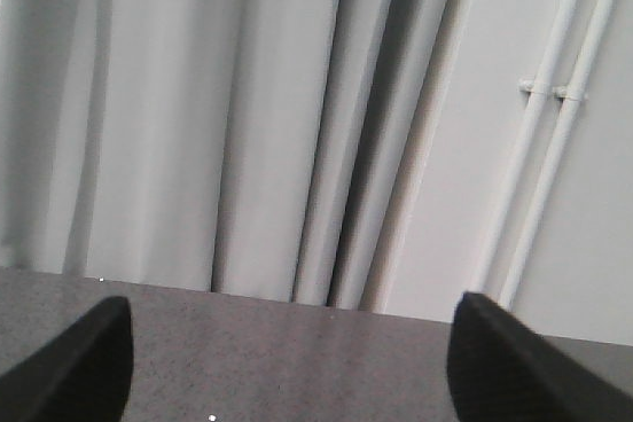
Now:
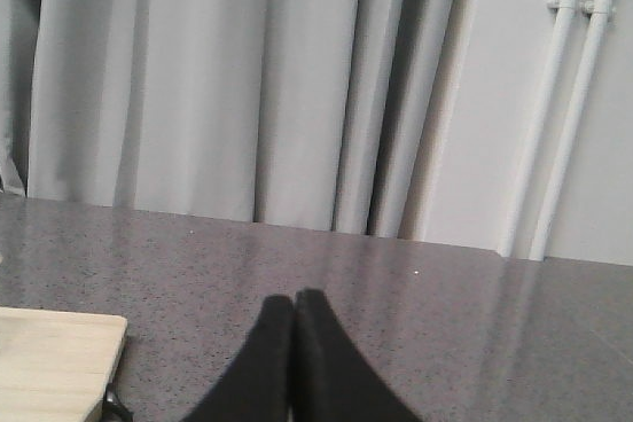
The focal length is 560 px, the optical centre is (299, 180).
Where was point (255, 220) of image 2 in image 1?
[212, 289]
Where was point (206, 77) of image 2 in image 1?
[166, 145]
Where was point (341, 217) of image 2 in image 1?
[301, 288]
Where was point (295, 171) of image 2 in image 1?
[256, 241]
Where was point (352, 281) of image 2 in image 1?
[306, 378]
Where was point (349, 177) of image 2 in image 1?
[311, 249]
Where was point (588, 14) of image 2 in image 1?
[561, 98]
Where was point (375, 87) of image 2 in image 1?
[342, 162]
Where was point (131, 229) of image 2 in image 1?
[78, 309]
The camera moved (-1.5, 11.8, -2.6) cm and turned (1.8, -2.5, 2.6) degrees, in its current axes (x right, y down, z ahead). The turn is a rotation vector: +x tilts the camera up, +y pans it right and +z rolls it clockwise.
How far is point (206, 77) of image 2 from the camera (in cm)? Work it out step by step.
Same point in image 1: (166, 145)
Lens distortion: small
With the camera's turn undone = (166, 145) rotated by (-1.8, 2.5, -2.6) degrees = (191, 168)
Parallax in y = 168 − 77 = 91 px
Pixels from centre = 168 − 180 = -12 px
Depth = (focal length × move down − pixels from centre × move ahead) ÷ parallax = (560 × 11.8 − (-12) × (-2.6)) ÷ 91 = (6608 − 31.2) ÷ 91 = 6576.8 ÷ 91 = 72.3 cm
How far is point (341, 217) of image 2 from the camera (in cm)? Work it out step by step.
Same point in image 1: (301, 288)
Lens distortion: small
With the camera's turn undone = (301, 288) rotated by (-1.8, 2.5, -2.6) degrees = (331, 306)
Parallax in y = 306 − 217 = 89 px
Pixels from centre = 306 − 180 = 126 px
Depth = (focal length × move down − pixels from centre × move ahead) ÷ parallax = (560 × 11.8 − 126 × (-2.6)) ÷ 89 = (6608 − (-327.6)) ÷ 89 = 6935.6 ÷ 89 = 77.9 cm
